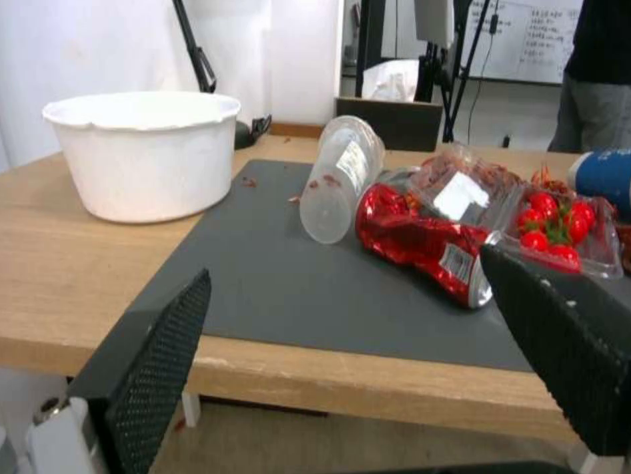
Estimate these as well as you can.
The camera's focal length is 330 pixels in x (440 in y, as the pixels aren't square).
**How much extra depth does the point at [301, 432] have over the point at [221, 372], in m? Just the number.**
0.89

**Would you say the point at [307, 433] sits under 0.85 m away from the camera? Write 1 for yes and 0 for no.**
0

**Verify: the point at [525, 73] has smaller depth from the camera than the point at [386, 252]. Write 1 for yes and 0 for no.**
0

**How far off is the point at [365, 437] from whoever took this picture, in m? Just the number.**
1.10

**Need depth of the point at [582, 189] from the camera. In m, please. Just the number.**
0.51

